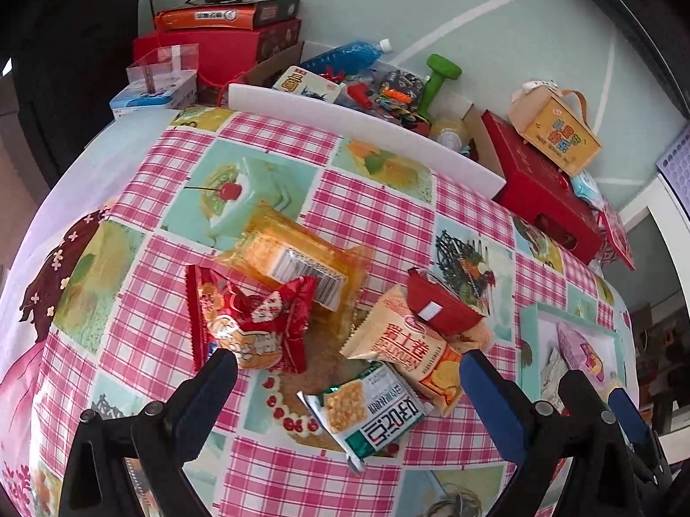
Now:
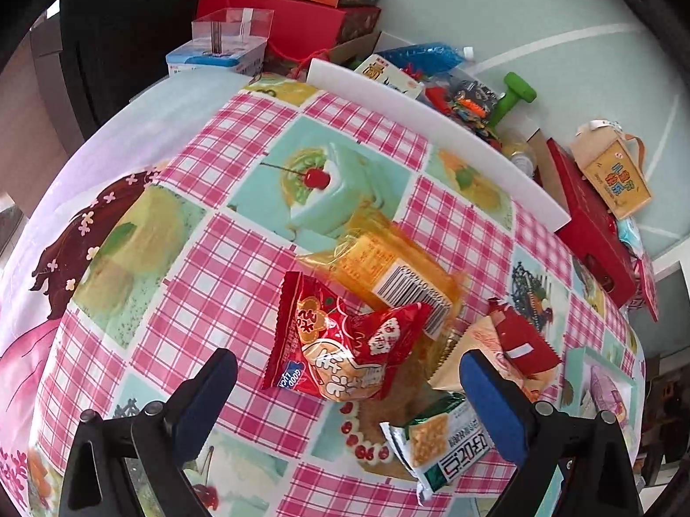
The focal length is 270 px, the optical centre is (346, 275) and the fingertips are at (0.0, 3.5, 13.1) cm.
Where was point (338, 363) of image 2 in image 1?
[231, 333]
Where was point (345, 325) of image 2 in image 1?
[234, 301]
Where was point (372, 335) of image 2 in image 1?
[256, 307]
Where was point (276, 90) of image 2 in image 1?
[197, 120]
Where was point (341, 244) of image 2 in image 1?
[238, 241]
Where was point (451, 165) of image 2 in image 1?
[360, 153]
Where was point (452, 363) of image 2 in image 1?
[364, 333]
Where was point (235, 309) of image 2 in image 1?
[171, 309]
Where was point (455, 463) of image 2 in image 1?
[381, 430]
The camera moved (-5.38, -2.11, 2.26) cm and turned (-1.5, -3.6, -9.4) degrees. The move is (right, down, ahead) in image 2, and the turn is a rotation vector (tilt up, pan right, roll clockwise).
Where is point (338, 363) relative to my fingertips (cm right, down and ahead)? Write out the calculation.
In image 1: (231, 333)
Lens distortion: too large to triangulate
Depth by eye ≈ 11.5 cm
Right of the camera ≈ -0.4 cm
Down from the camera ≈ 3.9 cm
From the fingertips = (right, down, depth) − fingertips = (-0.4, 3.9, 11.5) − (0.0, 3.5, 13.1) = (-0.4, 0.4, -1.6) cm
Between the fingers? yes
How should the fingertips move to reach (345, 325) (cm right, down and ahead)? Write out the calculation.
In image 1: (234, 301)
Lens distortion: too large to triangulate
Depth by eye ≈ 12.0 cm
Right of the camera = (x − centre x) × depth ÷ focal length = (345 − 346) × 12.0 ÷ 270 = 0.0 cm
Down from the camera = (y − centre y) × depth ÷ focal length = (325 − 275) × 12.0 ÷ 270 = 2.2 cm
From the fingertips = (right, down, depth) − fingertips = (0.0, 2.2, 12.0) − (0.0, 3.5, 13.1) = (0.0, -1.3, -1.1) cm
Between the fingers? maybe
